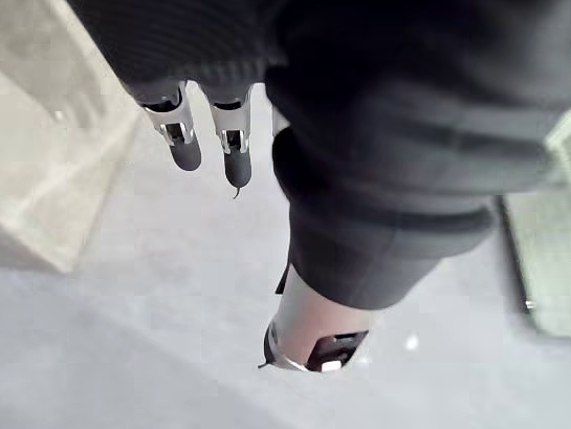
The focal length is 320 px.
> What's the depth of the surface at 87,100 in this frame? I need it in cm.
12.1
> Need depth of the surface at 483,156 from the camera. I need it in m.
0.055
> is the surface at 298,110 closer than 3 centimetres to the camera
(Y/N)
N
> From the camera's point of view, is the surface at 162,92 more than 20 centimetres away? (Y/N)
N
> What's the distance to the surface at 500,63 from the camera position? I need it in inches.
1.8
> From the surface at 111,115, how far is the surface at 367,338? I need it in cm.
16.7
